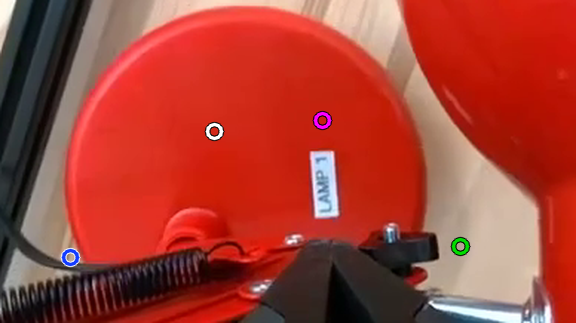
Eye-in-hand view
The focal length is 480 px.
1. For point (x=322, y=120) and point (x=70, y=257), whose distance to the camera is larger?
point (x=70, y=257)
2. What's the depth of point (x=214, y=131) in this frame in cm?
17.2
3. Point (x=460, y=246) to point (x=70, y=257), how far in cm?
17.0
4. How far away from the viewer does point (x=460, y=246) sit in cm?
20.5
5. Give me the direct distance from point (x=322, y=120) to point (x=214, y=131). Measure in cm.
3.9
